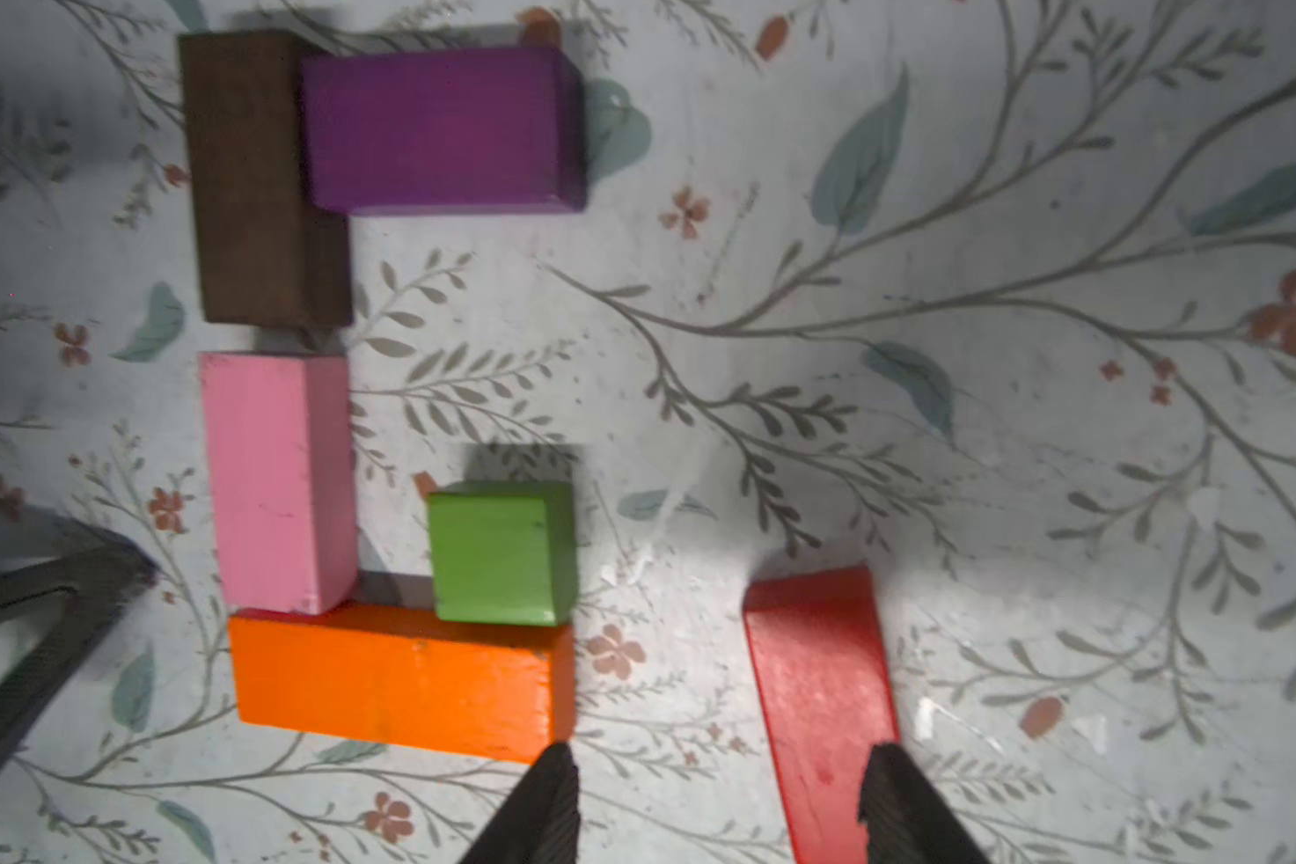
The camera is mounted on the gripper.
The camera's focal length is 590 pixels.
Q1. I'm curious how wide the small green cube at (x=500, y=527) is. (Unit: centimeters) A rough figure will do.
A1. Close to 3 centimeters.

Q2. What is the longest measurement of the orange bar at (x=377, y=674)? (Unit: centimeters) A rough figure will do.
A2. Around 9 centimeters, longest side.

Q3. How long is the pink block at (x=276, y=402), measured along its longest visible side? (Unit: centimeters) A rough figure will do.
A3. Around 6 centimeters, longest side.

Q4. What's the depth of the orange bar at (x=377, y=674) in this frame? (Unit: centimeters) A rough figure will do.
A4. Roughly 15 centimeters.

Q5. Camera-to-red block at (x=810, y=618) range? (Unit: centimeters) A rough figure will do.
A5. Roughly 13 centimeters from the viewpoint.

Q6. Report the longest visible dimension of the purple block at (x=452, y=131). (Unit: centimeters) A rough figure will do.
A6. Estimated 6 centimeters.

